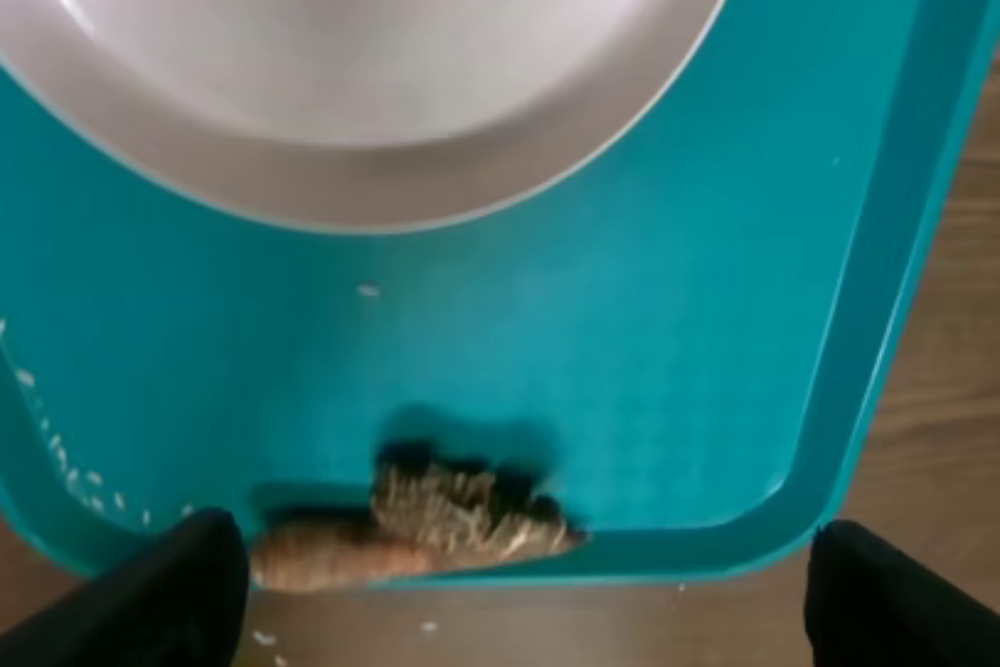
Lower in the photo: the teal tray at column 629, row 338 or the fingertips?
The fingertips.

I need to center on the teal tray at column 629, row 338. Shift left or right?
Right.

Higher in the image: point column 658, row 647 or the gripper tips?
The gripper tips.

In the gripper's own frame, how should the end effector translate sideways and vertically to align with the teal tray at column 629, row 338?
3 centimeters to the right, then 7 centimeters down.

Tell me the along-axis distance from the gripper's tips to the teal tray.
16 centimeters.

